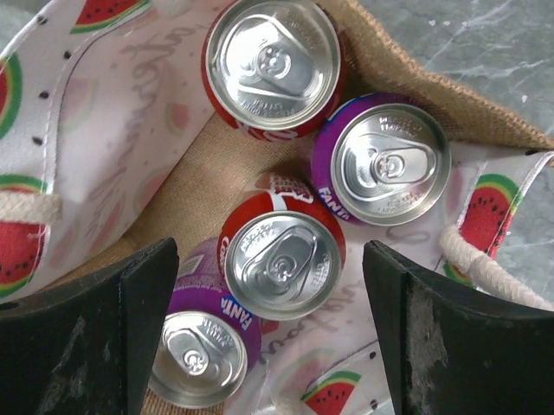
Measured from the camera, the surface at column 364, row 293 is 18.7 centimetres away.
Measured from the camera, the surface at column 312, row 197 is 16.9 centimetres away.
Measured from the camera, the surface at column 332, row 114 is 15.4 centimetres away.
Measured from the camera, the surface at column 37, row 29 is 11.2 centimetres away.
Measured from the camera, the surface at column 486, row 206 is 13.5 centimetres away.
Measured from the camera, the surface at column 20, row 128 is 12.8 centimetres away.
